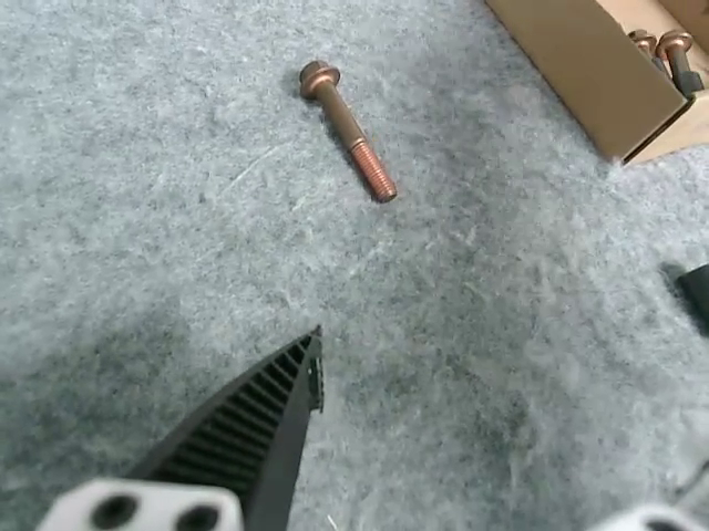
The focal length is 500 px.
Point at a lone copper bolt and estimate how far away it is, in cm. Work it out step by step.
Location: (347, 129)
Opposite edges: (310, 62), (378, 200)
Size in pixels = √((378 − 310)² + (200 − 62)²) = 154 px
Actual size ≈ 7.6 cm
Distance = focal length × actual size / size in pixels = 500 × 7.6 / 154 = 24.7 cm
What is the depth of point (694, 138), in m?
0.282
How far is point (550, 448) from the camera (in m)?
0.187
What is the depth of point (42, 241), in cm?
18.0
